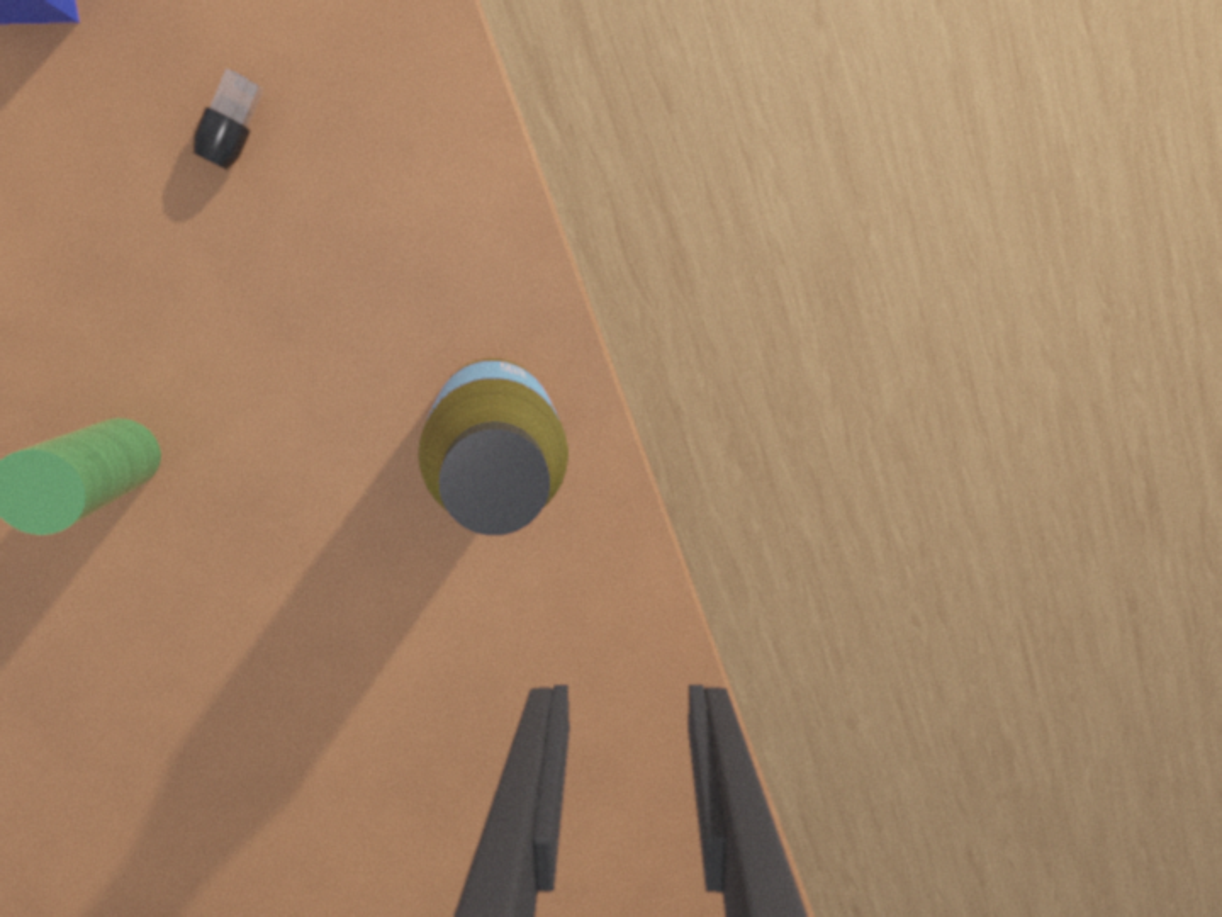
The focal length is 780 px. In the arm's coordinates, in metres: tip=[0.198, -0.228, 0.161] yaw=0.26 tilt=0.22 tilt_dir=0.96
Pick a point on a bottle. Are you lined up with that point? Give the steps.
Bottle: at (493, 447)
Going straight down, the gripper lands at: (541, 443)
Gap right in the picture ≈ -0.020 m
Gap up in the picture ≈ 0.023 m
Picture right, in the arm's axes = (cos(yaw), sin(yaw)) = (cos(0.26), sin(0.26)) = (0.966, 0.257)
Picture up, in the arm's axes = (-sin(yaw), cos(yaw)) = (-0.257, 0.966)
Move = gap right × picture right + gap up × picture up = -0.020 × (0.966, 0.257) + 0.023 × (-0.257, 0.966) = (-0.025, 0.017) m
New position = tip + move = (0.198, -0.228) + (-0.025, 0.017) = (0.173, -0.211) m
Length of the move = √((-0.025)² + 0.017²) = 0.030 m
Lined up (within 0.02 m)? 0.030 ≥ 0.02, so no
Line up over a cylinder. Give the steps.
Cylinder: at (75, 474)
Going straight down, the gripper lands at: (541, 443)
Gap right in the picture ≈ -0.153 m
Gap up in the picture ≈ 0.009 m, after correcting for the viewing angle (in raw pixels, the point is below the landing spot)
Picture right, in the arm's axes = (cos(yaw), sin(yaw)) = (cos(0.26), sin(0.26)) = (0.966, 0.257)
Picture up, in the arm's axes = (-sin(yaw), cos(yaw)) = (-0.257, 0.966)
Move = gap right × picture right + gap up × picture up = -0.153 × (0.966, 0.257) + 0.009 × (-0.257, 0.966) = (-0.150, -0.031) m
New position = tip + move = (0.198, -0.228) + (-0.150, -0.031) = (0.048, -0.259) m
Length of the move = √((-0.150)² + (-0.031)²) = 0.153 m
Already lined up (within 0.02 m)? 0.153 ≥ 0.02, so no
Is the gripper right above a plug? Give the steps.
Plug: at (226, 121)
Going straight down, the gripper lands at: (541, 443)
Gap right in the picture ≈ -0.108 m
Gap up in the picture ≈ 0.124 m
Picture right, in the arm's axes = (cos(yaw), sin(yaw)) = (cos(0.26), sin(0.26)) = (0.966, 0.257)
Picture up, in the arm's axes = (-sin(yaw), cos(yaw)) = (-0.257, 0.966)
Move = gap right × picture right + gap up × picture up = -0.108 × (0.966, 0.257) + 0.124 × (-0.257, 0.966) = (-0.136, 0.092) m
New position = tip + move = (0.198, -0.228) + (-0.136, 0.092) = (0.062, -0.136) m
Length of the move = √((-0.136)² + 0.092²) = 0.164 m
Lined up (within 0.02 m)? 0.164 ≥ 0.02, so no
